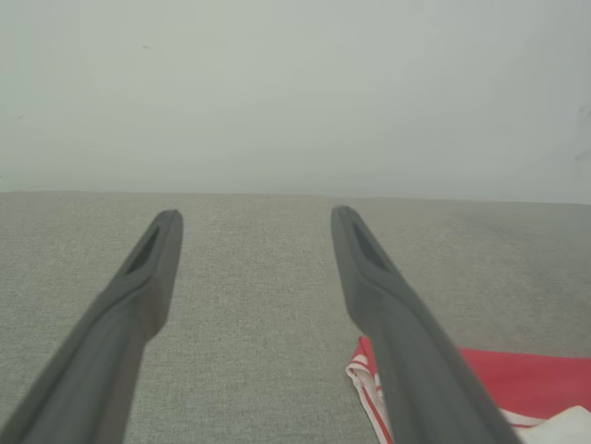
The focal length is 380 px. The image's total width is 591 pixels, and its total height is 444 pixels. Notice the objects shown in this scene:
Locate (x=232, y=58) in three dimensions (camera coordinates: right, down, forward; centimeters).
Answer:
(-10.0, -25.9, 57.4)

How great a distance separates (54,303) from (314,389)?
0.224 metres

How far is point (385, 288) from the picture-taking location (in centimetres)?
8.0

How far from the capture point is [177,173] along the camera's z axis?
669 mm

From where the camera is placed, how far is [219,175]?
2.241 ft

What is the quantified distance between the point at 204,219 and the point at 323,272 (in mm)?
159

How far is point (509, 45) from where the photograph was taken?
633 millimetres

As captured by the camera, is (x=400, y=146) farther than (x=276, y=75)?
Yes

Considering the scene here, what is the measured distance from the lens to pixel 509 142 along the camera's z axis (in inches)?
29.17

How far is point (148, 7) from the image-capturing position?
0.516 m

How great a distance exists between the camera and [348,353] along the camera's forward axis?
305 millimetres

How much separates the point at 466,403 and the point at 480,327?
12.51 inches

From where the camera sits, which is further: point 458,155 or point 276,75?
point 458,155

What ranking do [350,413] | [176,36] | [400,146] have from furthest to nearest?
[400,146], [176,36], [350,413]

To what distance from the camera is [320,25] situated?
567 mm

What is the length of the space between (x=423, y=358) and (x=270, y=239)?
1.172 ft

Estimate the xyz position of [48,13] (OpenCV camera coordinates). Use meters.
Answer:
(-0.360, -0.303, 0.501)

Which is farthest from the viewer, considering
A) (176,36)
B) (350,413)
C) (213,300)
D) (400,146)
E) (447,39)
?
(400,146)

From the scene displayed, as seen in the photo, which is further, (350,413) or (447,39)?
(447,39)

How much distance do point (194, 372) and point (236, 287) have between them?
3.57 inches

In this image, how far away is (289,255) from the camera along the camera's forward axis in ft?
1.308

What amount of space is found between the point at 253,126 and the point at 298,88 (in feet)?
0.327

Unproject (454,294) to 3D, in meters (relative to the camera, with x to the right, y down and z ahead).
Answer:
(0.151, 0.068, 0.375)
